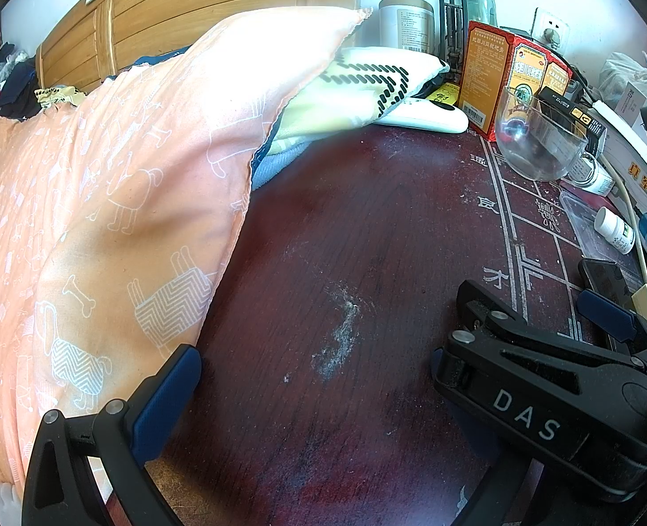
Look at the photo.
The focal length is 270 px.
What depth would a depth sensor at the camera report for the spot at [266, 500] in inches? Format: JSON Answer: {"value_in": 2.8}
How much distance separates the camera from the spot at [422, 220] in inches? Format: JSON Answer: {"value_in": 6.0}
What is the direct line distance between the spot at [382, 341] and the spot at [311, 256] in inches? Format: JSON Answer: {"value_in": 2.1}
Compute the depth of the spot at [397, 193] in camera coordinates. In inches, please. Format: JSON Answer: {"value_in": 6.6}
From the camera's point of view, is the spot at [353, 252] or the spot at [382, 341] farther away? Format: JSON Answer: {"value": "spot at [353, 252]"}
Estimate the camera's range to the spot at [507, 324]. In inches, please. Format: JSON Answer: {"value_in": 3.1}
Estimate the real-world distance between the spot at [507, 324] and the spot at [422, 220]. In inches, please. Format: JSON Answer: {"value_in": 3.5}
